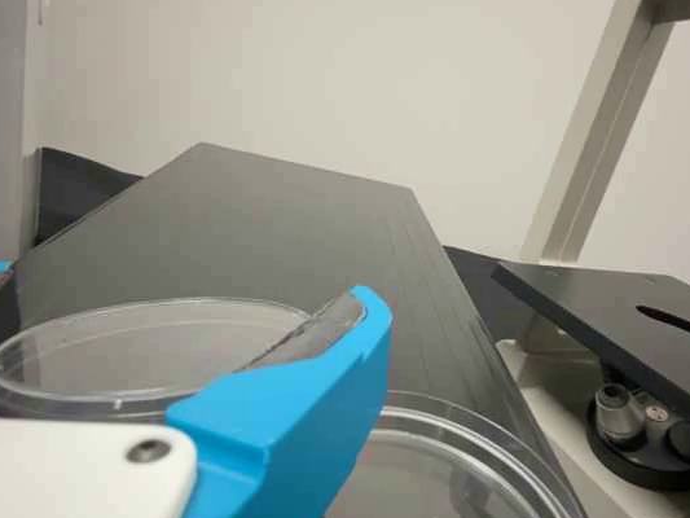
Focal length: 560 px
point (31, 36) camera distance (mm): 359
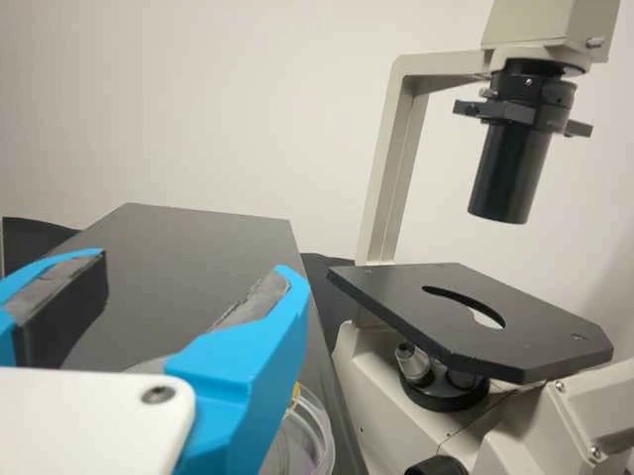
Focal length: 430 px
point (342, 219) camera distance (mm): 1066
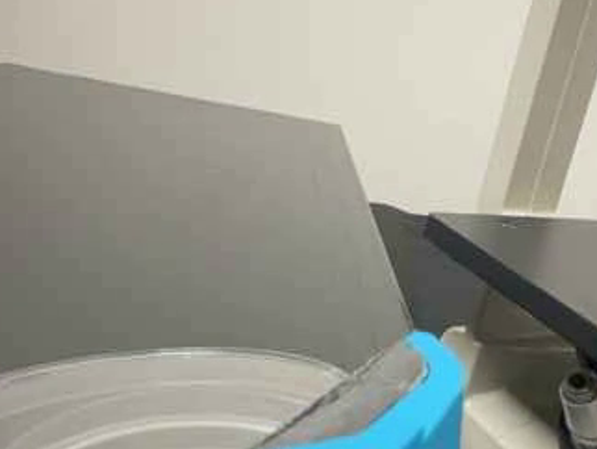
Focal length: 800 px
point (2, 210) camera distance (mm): 348
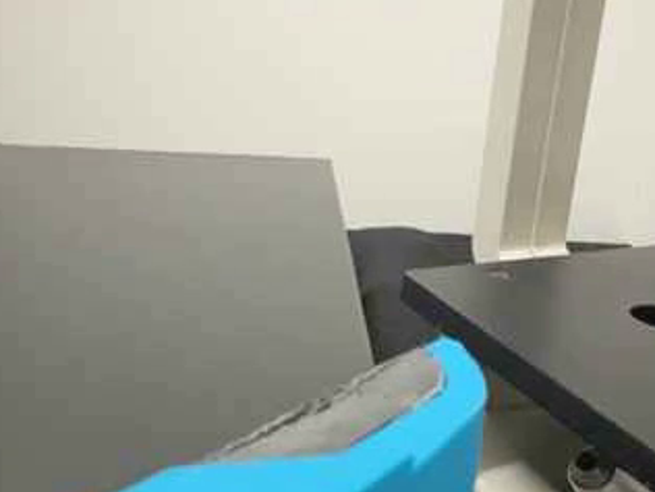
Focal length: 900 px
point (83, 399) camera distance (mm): 302
